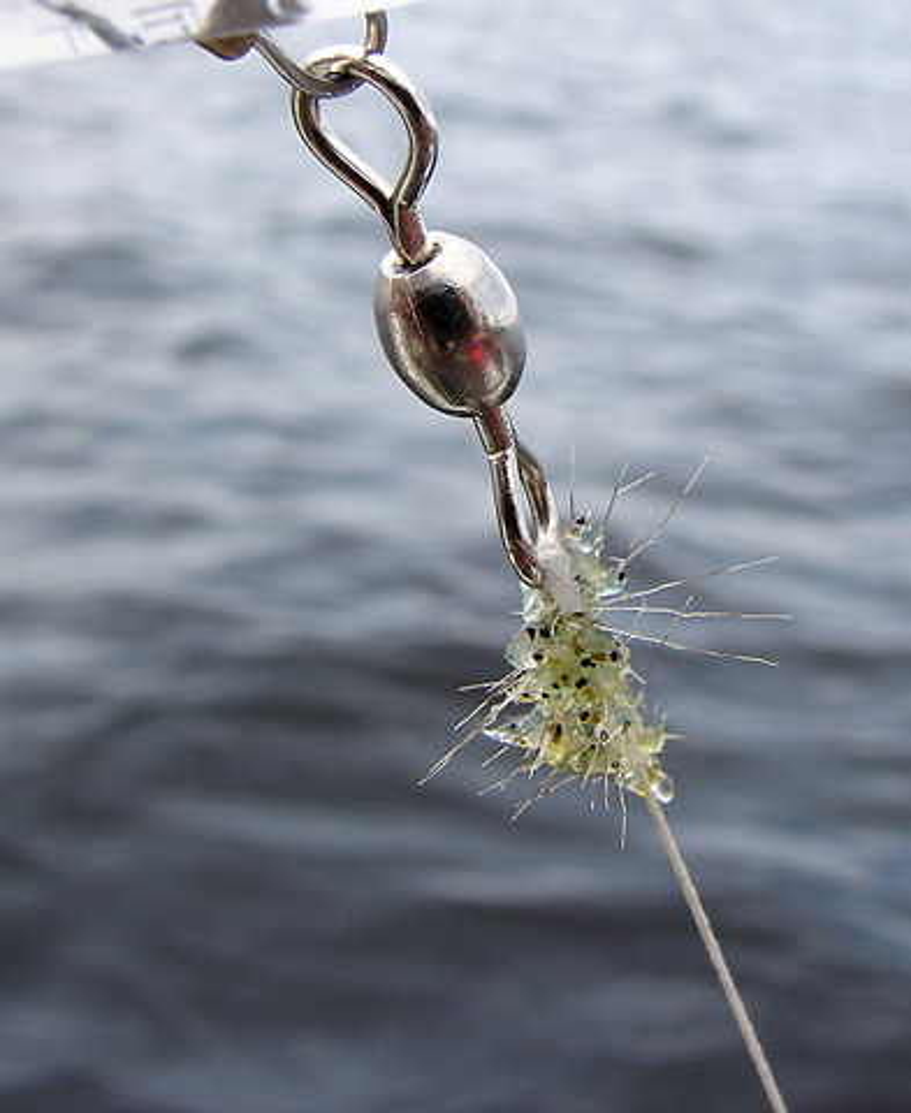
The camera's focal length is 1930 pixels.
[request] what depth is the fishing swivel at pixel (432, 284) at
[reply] About 7.3 centimetres from the camera.
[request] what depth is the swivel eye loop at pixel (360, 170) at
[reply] About 7.2 centimetres from the camera.
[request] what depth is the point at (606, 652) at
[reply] About 8.5 centimetres from the camera.
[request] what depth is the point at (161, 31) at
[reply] About 5.7 centimetres from the camera.
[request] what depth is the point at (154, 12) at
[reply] About 5.6 centimetres from the camera.
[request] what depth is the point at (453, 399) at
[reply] About 7.5 centimetres from the camera.
